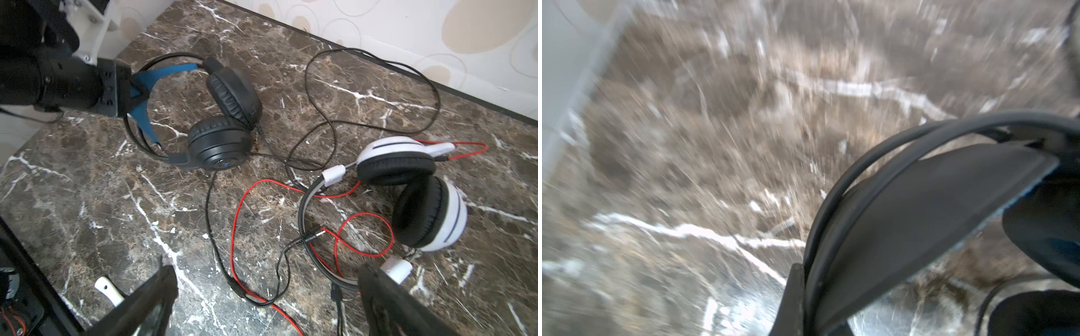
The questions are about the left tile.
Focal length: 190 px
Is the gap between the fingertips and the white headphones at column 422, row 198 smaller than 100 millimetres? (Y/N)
N

